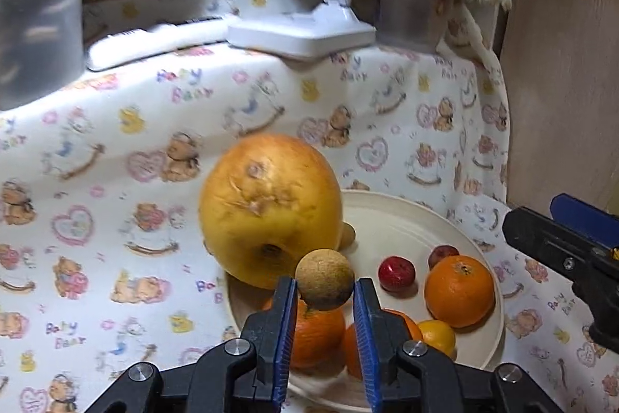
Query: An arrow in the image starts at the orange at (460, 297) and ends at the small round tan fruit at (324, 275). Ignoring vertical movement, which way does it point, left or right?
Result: Left
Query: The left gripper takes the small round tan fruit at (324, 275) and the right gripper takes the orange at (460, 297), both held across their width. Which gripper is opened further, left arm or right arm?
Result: Right arm
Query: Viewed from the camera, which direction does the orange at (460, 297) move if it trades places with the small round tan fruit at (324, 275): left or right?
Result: Left
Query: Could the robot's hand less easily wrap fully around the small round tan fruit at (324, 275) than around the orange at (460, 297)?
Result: No
